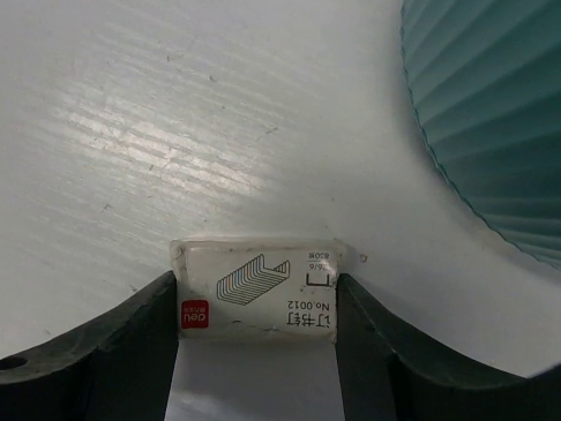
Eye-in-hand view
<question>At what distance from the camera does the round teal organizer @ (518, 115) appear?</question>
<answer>In camera coordinates, the round teal organizer @ (518, 115) has a depth of 7.8 cm.</answer>
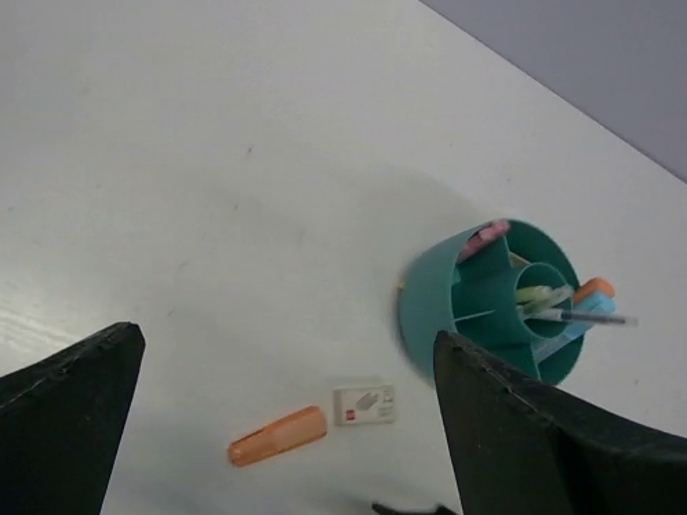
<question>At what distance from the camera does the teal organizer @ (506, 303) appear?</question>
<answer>In camera coordinates, the teal organizer @ (506, 303) has a depth of 43.0 cm.</answer>
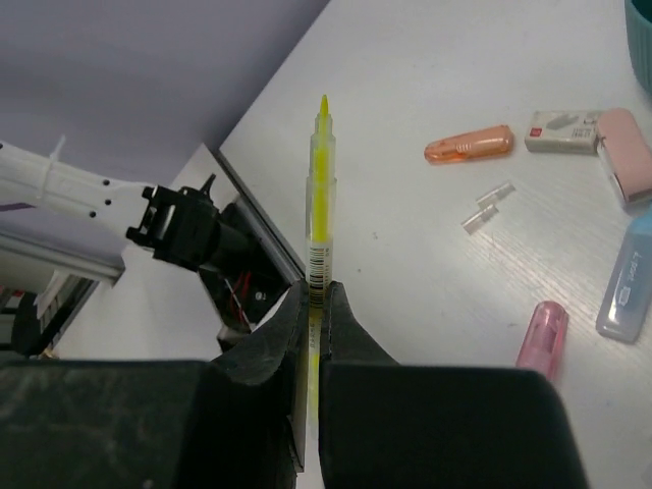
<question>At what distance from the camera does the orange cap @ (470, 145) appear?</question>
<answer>In camera coordinates, the orange cap @ (470, 145) has a depth of 37.7 cm.</answer>
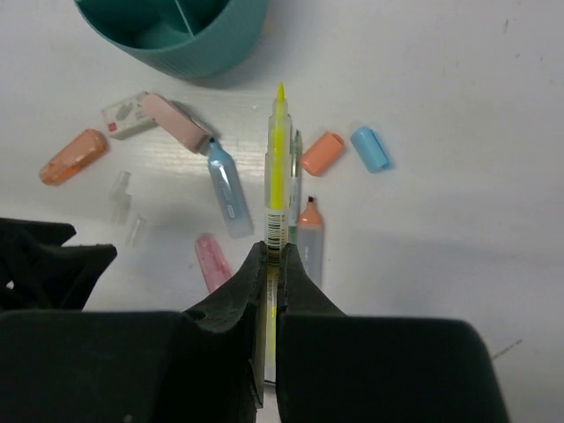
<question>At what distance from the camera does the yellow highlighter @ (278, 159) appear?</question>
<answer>In camera coordinates, the yellow highlighter @ (278, 159) has a depth of 12.6 cm.</answer>
